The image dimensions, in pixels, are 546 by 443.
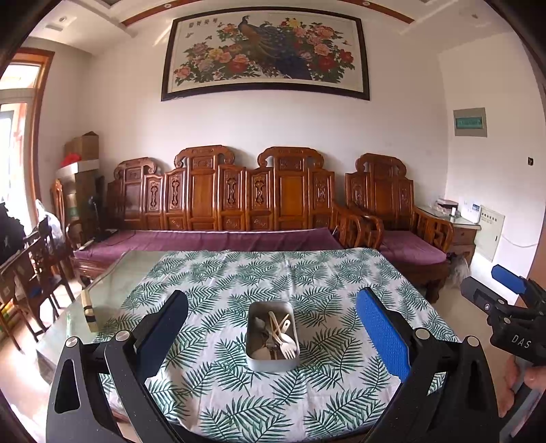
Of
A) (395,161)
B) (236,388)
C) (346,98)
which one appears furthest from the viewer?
(395,161)

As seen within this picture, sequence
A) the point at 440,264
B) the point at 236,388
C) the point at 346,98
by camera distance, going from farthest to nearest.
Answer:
the point at 346,98
the point at 440,264
the point at 236,388

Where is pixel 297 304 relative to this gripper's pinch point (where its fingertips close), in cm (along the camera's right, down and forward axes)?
(7.9, 20.0, 52.3)

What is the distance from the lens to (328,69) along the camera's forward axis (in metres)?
1.336

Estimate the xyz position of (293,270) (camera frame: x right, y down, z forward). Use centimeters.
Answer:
(8.5, 15.9, 85.7)

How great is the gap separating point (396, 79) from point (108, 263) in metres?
2.871

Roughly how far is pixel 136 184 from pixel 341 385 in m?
2.008

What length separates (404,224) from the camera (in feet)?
5.380

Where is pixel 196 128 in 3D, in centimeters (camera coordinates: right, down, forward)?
(-63.4, -86.4, 152.1)

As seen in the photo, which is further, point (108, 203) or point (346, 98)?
point (108, 203)

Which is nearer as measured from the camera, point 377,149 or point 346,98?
point 346,98

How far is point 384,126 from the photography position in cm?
150.9

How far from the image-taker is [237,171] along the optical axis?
1594 mm

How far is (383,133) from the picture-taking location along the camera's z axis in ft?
5.022

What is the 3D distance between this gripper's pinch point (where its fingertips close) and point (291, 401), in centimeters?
38.0

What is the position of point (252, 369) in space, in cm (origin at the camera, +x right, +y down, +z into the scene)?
(-4.6, 31.5, 40.7)

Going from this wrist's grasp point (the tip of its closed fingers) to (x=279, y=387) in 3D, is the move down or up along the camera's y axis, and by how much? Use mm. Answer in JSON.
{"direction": "down", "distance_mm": 306}

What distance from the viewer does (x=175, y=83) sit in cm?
135.0

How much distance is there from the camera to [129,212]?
1614mm

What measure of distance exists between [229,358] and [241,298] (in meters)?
0.252

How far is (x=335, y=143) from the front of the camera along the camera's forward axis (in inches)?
62.11

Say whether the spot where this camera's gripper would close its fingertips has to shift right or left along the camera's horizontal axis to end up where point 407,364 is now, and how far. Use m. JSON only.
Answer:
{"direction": "right", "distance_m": 0.053}

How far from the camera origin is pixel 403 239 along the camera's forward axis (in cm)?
139.8

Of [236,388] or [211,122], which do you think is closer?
[236,388]

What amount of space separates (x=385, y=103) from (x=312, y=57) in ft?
2.507

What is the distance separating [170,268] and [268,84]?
1.527m

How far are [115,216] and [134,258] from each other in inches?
43.19
